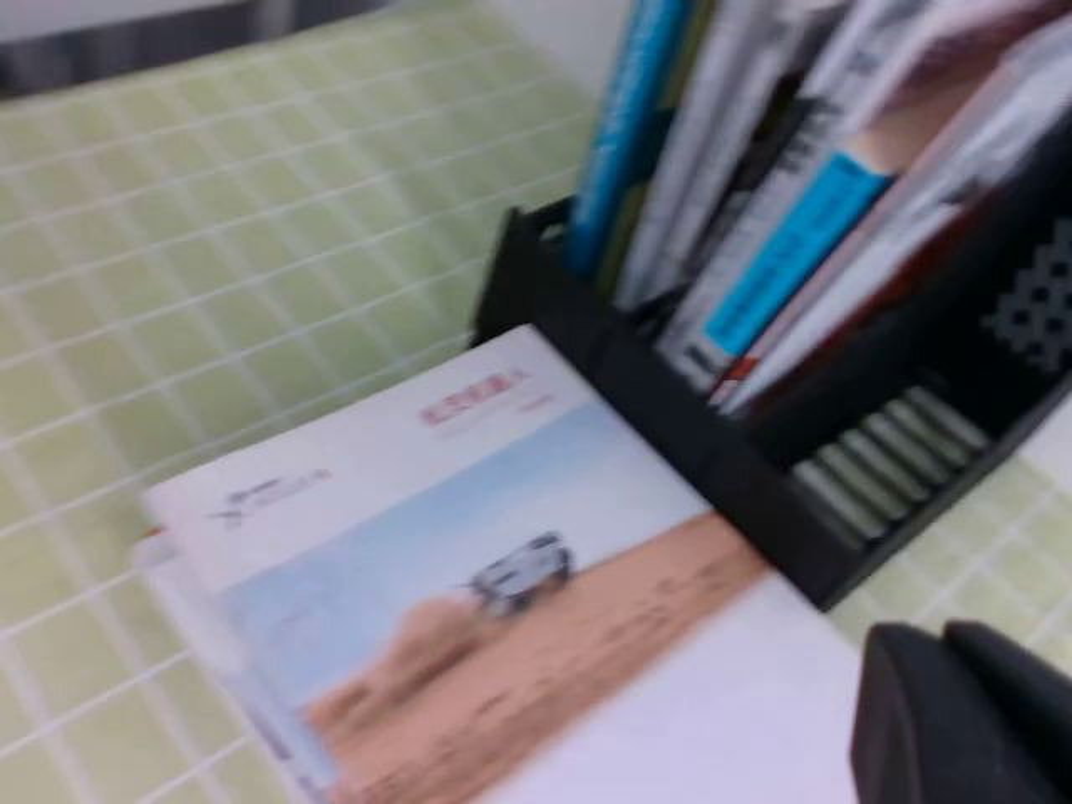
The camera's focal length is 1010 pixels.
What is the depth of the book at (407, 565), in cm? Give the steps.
Actual span ~ 26.1 cm
Edge pixels: (139, 565), (764, 565)
Span in the image = 764 - 139 = 625 px
Depth = focal length * actual span / span in the image = 1010 * 26.1 / 625 = 42.2 cm
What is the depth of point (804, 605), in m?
0.438
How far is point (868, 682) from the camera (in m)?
0.112
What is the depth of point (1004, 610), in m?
0.540
